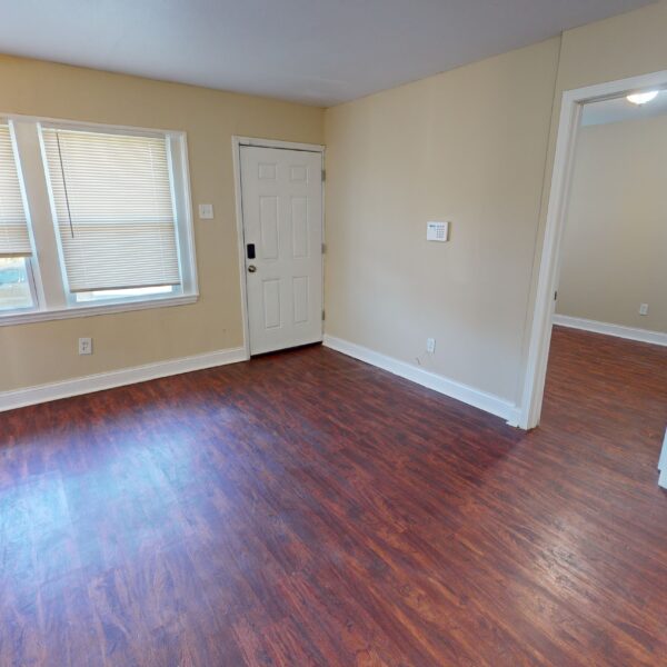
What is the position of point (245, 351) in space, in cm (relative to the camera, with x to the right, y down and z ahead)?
(-90, 19, 413)

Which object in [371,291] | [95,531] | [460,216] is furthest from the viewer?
[371,291]

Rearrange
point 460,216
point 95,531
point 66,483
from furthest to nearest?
point 460,216 > point 66,483 > point 95,531

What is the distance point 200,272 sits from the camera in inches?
146

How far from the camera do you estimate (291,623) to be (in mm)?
1484

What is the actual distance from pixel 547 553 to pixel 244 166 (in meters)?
3.63

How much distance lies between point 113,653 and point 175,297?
2.74m

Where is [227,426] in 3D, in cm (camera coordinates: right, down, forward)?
(-74, 65, 286)

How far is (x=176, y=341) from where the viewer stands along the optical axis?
12.2ft

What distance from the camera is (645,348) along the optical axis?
450 cm

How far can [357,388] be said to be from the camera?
350cm

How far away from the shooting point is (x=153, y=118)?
323 centimetres

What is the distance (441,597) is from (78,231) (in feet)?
11.0

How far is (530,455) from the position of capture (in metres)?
2.53

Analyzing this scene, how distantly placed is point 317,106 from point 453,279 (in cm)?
226

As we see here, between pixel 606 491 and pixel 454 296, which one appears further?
pixel 454 296

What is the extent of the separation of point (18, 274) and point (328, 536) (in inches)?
113

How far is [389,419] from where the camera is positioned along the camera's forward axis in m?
2.96

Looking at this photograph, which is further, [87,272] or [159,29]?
[87,272]

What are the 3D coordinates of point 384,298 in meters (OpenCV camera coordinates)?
(0.48, -0.33, 3.87)

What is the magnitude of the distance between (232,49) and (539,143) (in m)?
2.00

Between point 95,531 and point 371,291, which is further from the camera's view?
point 371,291

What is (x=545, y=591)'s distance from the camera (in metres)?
1.60
